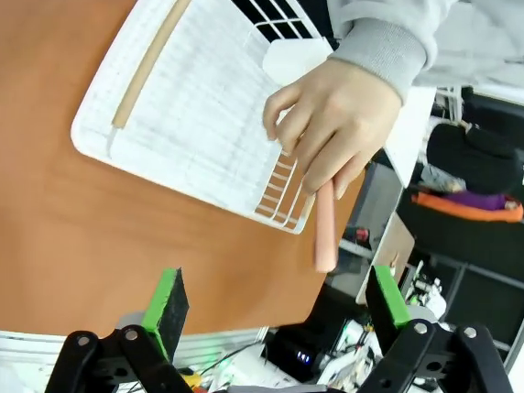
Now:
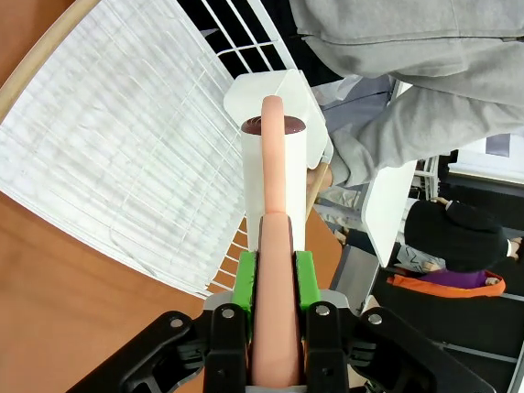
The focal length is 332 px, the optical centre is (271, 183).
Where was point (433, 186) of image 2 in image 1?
[457, 106]
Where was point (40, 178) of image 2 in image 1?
[128, 144]
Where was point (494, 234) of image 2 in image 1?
[509, 160]
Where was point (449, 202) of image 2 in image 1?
[469, 126]
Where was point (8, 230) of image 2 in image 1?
[107, 187]
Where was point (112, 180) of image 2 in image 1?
[181, 136]
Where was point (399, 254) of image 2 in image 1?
[423, 173]
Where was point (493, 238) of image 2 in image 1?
[509, 164]
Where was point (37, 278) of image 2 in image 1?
[130, 219]
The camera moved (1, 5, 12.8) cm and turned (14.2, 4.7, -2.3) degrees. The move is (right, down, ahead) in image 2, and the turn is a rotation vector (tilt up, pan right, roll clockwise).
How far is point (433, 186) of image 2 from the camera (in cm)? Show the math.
Same point in image 1: (457, 106)
Lens distortion: too large to triangulate
Estimated depth: about 420.4 cm
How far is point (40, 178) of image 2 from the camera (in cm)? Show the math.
Same point in image 1: (128, 144)
Lens distortion: too large to triangulate
Estimated depth: about 30.1 cm
